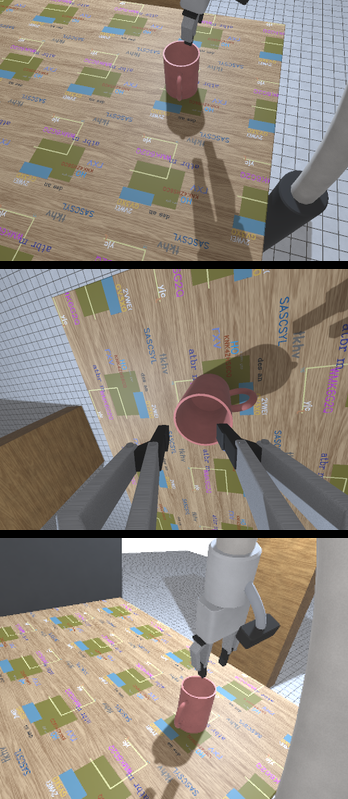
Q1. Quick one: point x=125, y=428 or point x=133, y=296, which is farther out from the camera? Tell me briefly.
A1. Farther: point x=125, y=428

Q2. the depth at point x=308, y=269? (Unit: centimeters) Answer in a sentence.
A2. It's about 19.9 cm away.

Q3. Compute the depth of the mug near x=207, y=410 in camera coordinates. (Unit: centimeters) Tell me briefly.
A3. Depth: 31.2 cm.

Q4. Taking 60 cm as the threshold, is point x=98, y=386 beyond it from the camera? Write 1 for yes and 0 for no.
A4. 0

